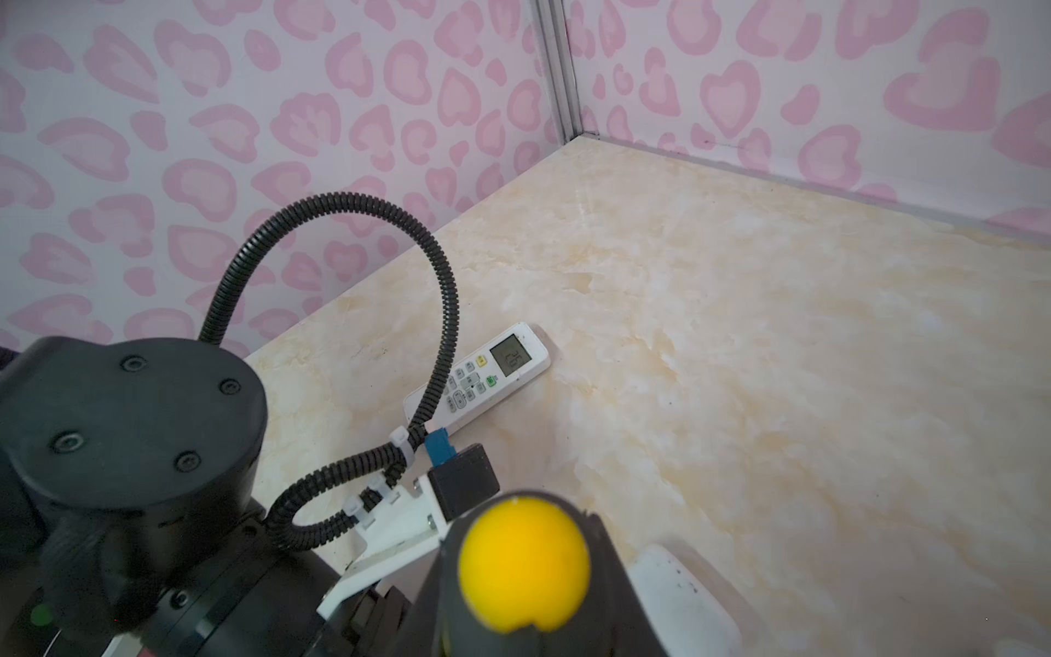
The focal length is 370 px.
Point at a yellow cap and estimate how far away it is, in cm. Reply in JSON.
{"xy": [523, 553], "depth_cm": 6.3}
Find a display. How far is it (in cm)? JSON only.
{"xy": [509, 352], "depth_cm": 32.8}
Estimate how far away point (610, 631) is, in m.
0.061
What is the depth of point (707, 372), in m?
0.274
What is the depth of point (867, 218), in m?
0.320
